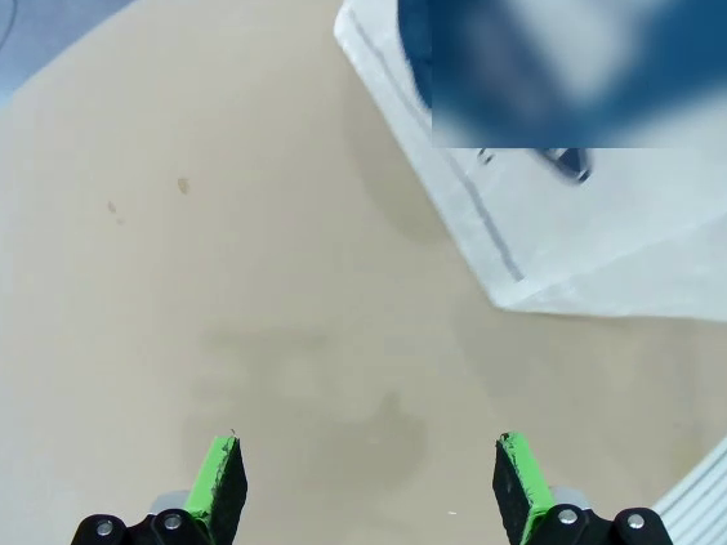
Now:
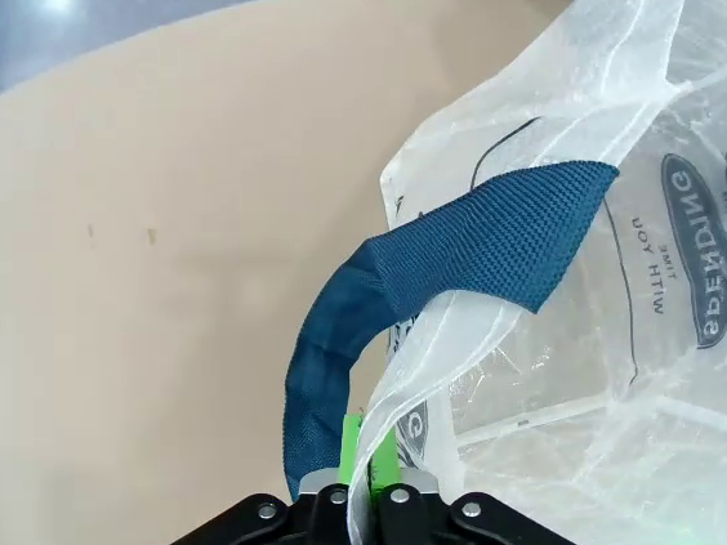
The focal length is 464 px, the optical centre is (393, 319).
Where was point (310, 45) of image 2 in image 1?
out of view
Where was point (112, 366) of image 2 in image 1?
[167, 348]
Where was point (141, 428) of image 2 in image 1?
[219, 410]
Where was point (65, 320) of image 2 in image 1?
[100, 316]
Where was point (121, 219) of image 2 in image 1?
[139, 186]
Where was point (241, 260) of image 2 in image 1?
[285, 180]
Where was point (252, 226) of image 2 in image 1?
[285, 142]
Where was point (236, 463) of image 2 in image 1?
[344, 414]
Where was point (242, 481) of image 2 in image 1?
[358, 435]
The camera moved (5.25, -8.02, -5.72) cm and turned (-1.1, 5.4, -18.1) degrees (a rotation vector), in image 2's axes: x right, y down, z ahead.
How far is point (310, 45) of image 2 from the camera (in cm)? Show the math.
Match in image 1: out of view, so can't triangulate
Estimated depth ≈ 36.0 cm
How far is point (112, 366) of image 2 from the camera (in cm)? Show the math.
Match in image 1: (167, 348)
Lens distortion: too large to triangulate
Estimated depth ≈ 34.4 cm
